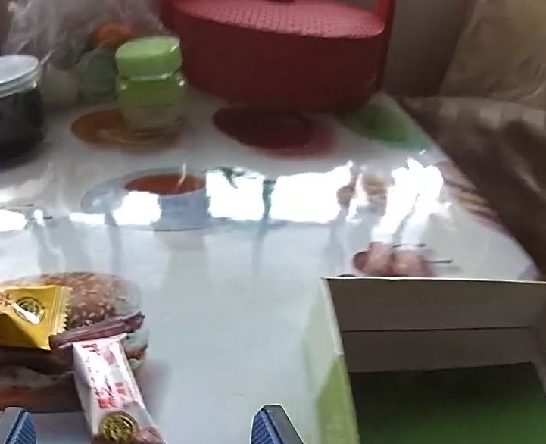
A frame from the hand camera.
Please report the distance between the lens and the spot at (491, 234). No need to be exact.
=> 0.31 meters
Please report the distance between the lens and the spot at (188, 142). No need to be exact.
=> 0.34 meters
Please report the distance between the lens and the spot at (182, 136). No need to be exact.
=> 0.35 meters
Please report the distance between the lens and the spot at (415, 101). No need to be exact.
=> 0.66 meters
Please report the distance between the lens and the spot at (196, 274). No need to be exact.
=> 0.24 meters
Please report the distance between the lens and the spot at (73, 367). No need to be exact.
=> 0.18 meters
